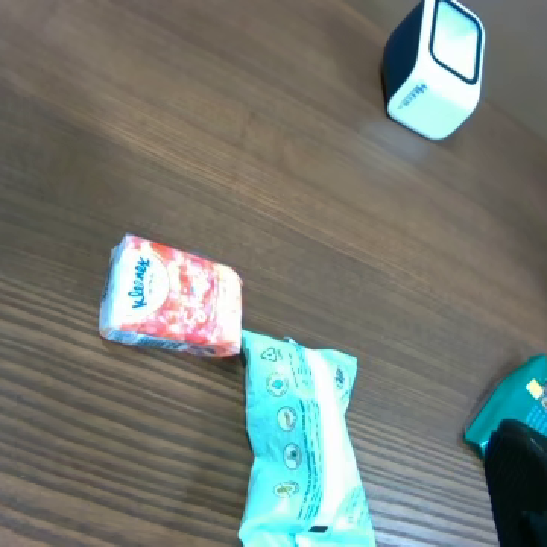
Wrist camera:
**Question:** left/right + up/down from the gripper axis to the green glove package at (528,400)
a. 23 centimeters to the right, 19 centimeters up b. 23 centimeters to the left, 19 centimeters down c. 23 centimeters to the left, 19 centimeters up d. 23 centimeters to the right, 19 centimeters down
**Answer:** d. 23 centimeters to the right, 19 centimeters down

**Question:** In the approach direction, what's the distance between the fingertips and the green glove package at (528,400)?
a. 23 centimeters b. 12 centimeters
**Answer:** a. 23 centimeters

